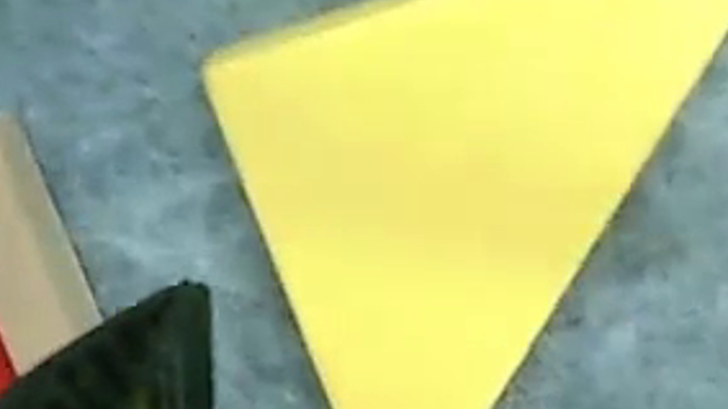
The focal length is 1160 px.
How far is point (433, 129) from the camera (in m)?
0.132
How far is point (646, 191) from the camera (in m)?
0.141
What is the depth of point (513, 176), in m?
0.133
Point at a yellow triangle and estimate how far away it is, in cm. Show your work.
Location: (495, 150)
Opposite edges: (306, 23), (614, 215)
Span in the image = √((614 − 306)² + (215 − 23)²) = 363 px
Actual span ≈ 4.2 cm
Depth = focal length × actual span / span in the image = 1160 × 4.2 / 363 = 13.4 cm
